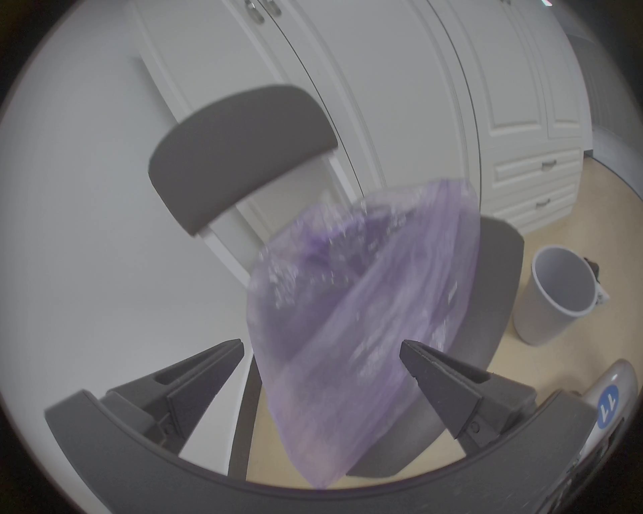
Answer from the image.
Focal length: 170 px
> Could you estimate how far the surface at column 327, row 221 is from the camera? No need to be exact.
Estimated at 30 cm.
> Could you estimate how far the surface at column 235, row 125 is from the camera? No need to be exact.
Estimated at 25 cm.
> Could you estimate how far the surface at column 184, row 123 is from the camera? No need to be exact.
Estimated at 20 cm.
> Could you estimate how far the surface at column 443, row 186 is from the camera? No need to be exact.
Estimated at 25 cm.
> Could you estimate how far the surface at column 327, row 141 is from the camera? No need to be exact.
Estimated at 36 cm.
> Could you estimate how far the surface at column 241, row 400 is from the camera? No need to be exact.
Estimated at 52 cm.
